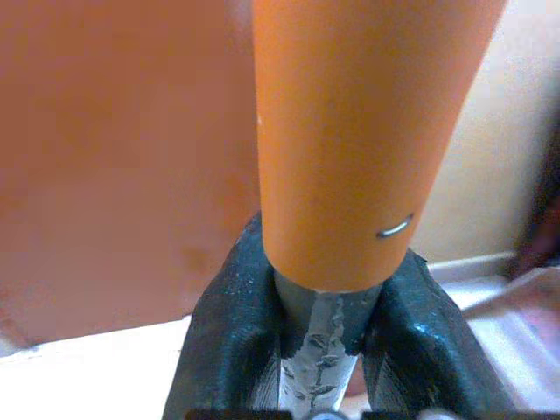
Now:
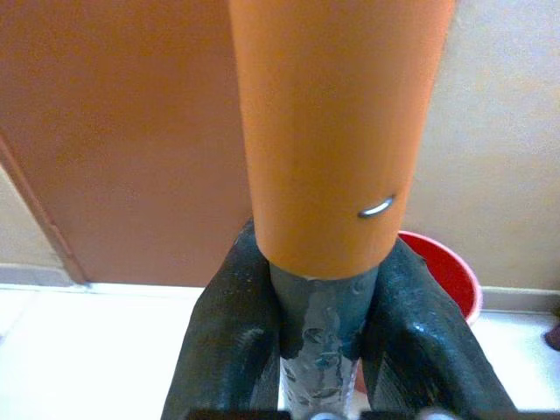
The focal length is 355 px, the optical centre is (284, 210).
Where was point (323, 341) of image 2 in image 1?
on the gripper
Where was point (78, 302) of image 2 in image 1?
[25, 370]
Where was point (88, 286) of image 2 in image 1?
[34, 350]
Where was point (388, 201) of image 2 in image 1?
moved
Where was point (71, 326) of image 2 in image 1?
[19, 399]
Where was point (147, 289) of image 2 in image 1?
[100, 339]
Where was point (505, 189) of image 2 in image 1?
hidden
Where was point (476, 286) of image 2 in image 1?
hidden
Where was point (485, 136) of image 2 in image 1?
hidden
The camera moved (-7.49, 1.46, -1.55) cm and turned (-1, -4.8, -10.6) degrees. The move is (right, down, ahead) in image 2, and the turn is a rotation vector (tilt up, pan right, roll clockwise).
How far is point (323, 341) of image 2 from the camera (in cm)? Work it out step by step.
In image 1: it moves with the camera, so can't triangulate
Depth ≈ 6.9 cm
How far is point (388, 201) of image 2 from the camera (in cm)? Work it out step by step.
In image 1: it moved, so can't triangulate
Depth ≈ 6.0 cm
